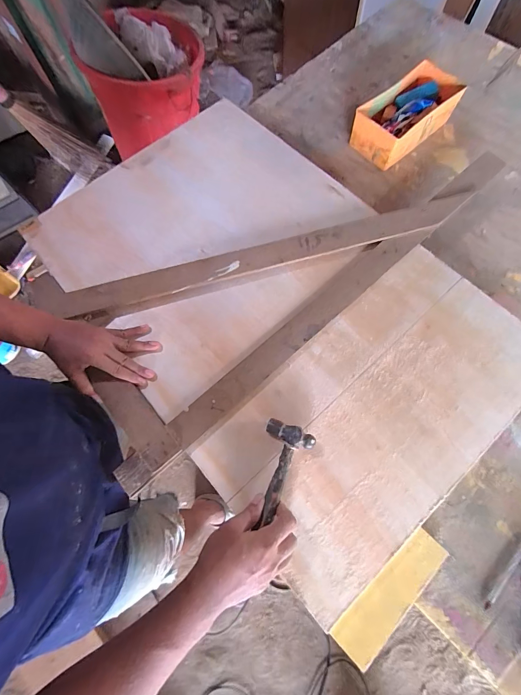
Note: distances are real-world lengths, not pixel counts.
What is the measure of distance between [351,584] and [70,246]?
0.80 meters

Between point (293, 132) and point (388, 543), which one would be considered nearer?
point (388, 543)

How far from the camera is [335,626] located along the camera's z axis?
0.44 meters

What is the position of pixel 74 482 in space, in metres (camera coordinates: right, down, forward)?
(-0.202, 0.147, 0.339)

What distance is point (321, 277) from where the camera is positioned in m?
0.60

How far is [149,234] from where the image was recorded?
67.6 centimetres

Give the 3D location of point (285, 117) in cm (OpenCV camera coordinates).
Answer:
(6.3, -58.2, 78.7)

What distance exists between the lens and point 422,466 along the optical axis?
0.49 metres

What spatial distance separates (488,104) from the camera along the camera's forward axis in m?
0.79

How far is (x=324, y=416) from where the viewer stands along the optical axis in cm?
51.8

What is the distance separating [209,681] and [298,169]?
1659mm

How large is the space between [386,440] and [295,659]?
46.63 inches

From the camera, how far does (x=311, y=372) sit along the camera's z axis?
541 mm

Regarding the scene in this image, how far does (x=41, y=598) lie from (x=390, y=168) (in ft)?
3.03

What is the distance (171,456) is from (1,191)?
5.807 ft

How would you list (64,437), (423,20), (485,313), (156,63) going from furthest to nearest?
(156,63) > (423,20) > (485,313) > (64,437)

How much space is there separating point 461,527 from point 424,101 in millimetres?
847

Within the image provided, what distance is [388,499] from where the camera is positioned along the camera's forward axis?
1.553ft

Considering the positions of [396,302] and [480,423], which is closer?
[480,423]

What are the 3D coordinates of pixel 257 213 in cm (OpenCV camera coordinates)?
(-0.5, -28.1, 65.4)

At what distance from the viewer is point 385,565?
0.45 metres

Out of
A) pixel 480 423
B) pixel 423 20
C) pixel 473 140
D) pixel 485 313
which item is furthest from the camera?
pixel 423 20

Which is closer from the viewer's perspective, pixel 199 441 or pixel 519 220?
pixel 199 441
